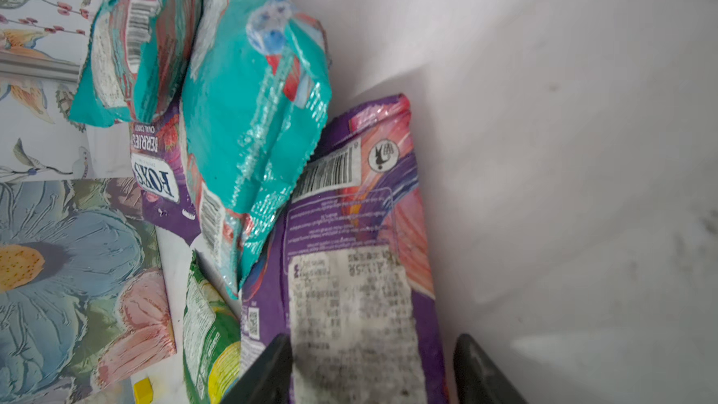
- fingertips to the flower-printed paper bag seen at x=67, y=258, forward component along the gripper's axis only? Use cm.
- approx. 14.9 cm
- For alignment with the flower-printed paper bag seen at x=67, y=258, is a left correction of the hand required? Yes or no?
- yes
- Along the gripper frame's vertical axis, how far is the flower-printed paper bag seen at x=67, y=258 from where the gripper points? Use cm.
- down: 8.4 cm
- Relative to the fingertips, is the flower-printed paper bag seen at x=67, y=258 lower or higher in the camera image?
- higher
